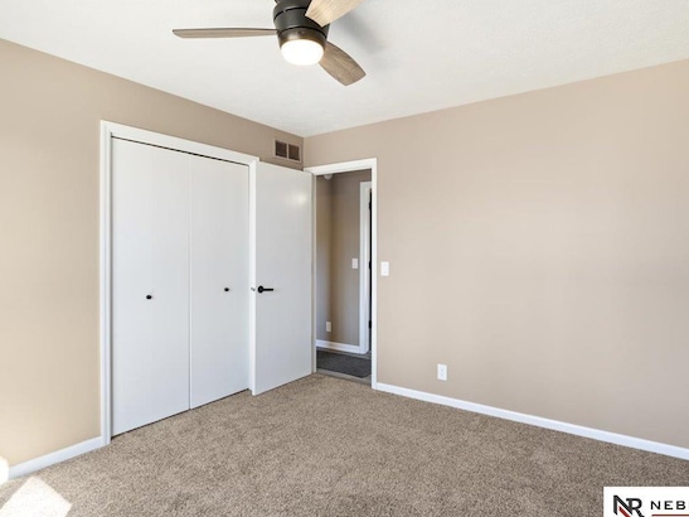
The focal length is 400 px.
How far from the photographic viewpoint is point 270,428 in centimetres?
284

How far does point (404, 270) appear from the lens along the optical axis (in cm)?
348

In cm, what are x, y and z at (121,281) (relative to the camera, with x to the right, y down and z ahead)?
(-150, 16, 273)

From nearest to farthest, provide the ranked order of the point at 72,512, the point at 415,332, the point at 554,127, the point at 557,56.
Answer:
the point at 72,512
the point at 557,56
the point at 554,127
the point at 415,332

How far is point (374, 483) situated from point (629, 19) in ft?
8.94

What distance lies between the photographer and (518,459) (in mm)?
2376

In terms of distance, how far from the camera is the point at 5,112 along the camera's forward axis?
224 centimetres

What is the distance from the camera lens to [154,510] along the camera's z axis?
196cm

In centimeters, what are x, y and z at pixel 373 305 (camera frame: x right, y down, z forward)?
(27, 44, 367)

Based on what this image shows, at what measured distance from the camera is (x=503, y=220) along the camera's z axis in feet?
9.78

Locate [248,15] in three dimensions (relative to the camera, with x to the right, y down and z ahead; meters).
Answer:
(-0.48, -1.22, 2.01)

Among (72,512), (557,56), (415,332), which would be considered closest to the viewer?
(72,512)

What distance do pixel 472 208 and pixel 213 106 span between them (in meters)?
2.25

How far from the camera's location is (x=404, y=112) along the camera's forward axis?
11.1 ft

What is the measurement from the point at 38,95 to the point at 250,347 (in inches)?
91.2

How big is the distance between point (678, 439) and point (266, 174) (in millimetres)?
3520

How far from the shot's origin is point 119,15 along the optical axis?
2007mm

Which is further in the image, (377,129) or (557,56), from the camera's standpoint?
(377,129)

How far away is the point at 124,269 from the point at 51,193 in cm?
62

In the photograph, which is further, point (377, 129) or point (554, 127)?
point (377, 129)

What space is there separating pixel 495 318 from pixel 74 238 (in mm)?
2933

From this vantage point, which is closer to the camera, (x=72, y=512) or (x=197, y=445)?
(x=72, y=512)

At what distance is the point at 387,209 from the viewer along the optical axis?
357cm
